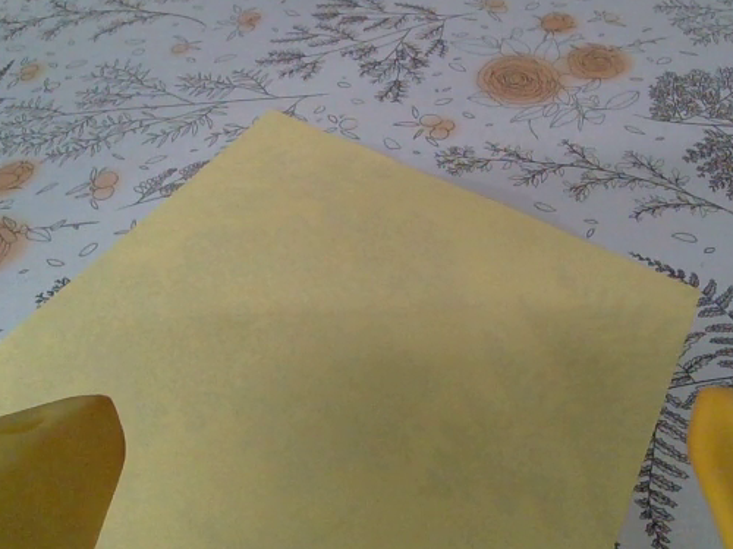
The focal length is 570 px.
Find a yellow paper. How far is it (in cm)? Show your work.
Pixel: (351, 356)
Opposite edges: (67, 286), (626, 506)
Size in pixels = √((626 − 67)² + (506 − 286)²) = 601 px
True size ≈ 19.8 cm
Depth = focal length × true size ÷ size in pixels = 570 × 19.8 ÷ 601 = 18.8 cm
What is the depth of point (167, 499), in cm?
15.9
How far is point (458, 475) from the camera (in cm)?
16.0
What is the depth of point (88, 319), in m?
0.20
